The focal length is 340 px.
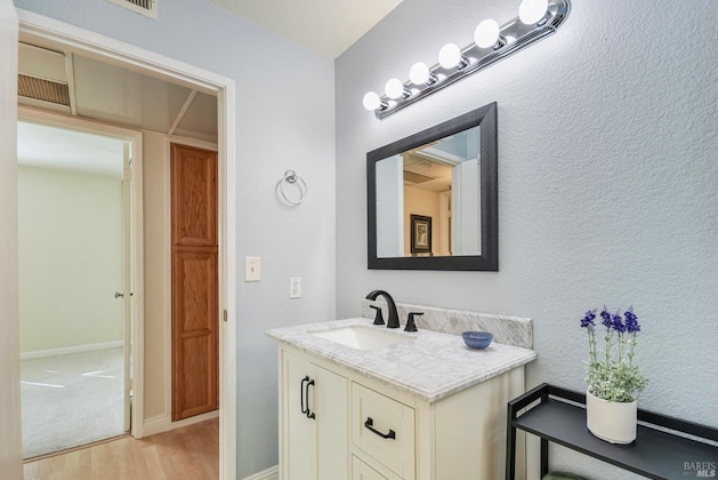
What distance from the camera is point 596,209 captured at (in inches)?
41.2

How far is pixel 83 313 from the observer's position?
437 cm

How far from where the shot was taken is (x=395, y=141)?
1.74 metres

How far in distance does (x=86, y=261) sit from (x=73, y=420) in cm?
244

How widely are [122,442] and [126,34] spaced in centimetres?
243

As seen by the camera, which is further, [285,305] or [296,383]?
[285,305]

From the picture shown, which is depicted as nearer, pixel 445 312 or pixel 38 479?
pixel 445 312

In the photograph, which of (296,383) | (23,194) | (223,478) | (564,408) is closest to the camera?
(564,408)

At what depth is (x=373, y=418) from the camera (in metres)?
1.00

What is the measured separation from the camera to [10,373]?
3.94 ft

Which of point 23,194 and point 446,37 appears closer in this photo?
point 446,37

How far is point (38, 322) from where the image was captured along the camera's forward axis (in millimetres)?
4057

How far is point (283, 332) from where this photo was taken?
152 cm

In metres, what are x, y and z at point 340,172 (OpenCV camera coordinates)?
(-0.11, -0.41, 2.08)

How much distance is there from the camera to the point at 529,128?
122cm

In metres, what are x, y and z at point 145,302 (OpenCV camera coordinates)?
(-1.51, 0.44, 2.43)

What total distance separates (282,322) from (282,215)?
58cm

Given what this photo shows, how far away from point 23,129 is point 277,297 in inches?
113

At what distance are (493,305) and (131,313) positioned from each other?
2452 millimetres

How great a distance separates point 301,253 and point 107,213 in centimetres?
392

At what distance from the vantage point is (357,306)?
1.94m

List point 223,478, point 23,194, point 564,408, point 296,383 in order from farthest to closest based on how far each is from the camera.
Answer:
point 23,194 → point 223,478 → point 296,383 → point 564,408

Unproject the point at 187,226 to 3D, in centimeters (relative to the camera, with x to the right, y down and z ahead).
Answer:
(-130, -10, 261)
